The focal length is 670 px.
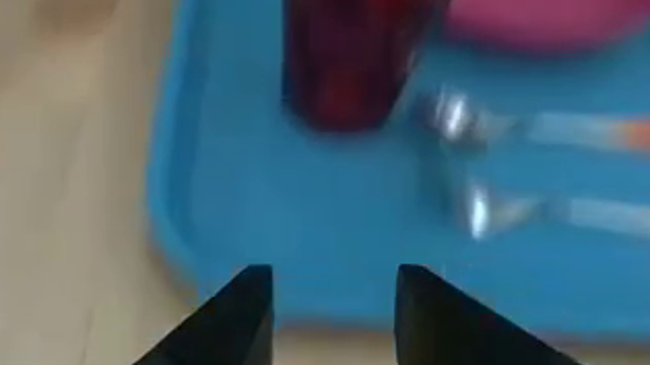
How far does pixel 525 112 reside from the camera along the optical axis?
0.40m

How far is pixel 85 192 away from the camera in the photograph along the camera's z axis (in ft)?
1.05

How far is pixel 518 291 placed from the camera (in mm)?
322

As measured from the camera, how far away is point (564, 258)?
0.34m

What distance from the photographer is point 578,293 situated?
327 millimetres

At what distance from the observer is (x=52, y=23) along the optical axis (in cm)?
39.3

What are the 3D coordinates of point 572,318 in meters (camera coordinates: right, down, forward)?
(0.109, 0.061, 0.307)

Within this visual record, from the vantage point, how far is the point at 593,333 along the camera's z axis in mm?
300

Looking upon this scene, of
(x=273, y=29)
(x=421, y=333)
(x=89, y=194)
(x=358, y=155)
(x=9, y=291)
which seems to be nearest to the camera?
(x=421, y=333)

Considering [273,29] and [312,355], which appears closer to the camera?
[312,355]

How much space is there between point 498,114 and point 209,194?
0.584 ft

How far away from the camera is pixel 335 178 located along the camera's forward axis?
1.150 feet

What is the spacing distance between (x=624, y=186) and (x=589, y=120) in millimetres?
48

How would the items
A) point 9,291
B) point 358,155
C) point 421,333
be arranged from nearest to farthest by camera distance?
point 421,333 < point 9,291 < point 358,155

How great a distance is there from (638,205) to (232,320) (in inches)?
13.30

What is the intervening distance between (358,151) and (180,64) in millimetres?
107

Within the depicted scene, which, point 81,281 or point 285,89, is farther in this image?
point 285,89

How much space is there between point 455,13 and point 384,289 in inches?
7.16

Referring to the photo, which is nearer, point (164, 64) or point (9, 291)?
point (9, 291)

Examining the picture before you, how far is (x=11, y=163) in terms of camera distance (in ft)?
1.06

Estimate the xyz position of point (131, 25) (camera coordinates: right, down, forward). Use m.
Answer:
(-0.120, -0.097, 0.402)

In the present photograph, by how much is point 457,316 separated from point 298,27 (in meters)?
0.26

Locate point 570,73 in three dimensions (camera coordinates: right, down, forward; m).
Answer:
(0.153, -0.069, 0.431)
